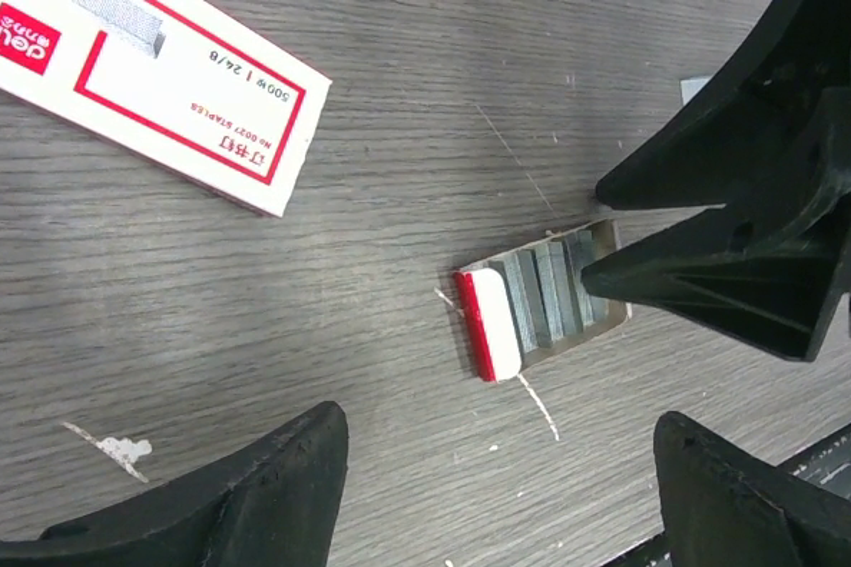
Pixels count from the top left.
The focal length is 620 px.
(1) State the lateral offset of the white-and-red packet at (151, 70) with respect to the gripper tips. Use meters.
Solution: 0.075 m to the left
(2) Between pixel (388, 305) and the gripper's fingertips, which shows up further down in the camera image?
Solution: The gripper's fingertips
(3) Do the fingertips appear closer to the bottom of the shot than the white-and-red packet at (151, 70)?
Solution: Yes
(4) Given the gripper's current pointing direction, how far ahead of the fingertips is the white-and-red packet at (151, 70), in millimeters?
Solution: About 51 mm
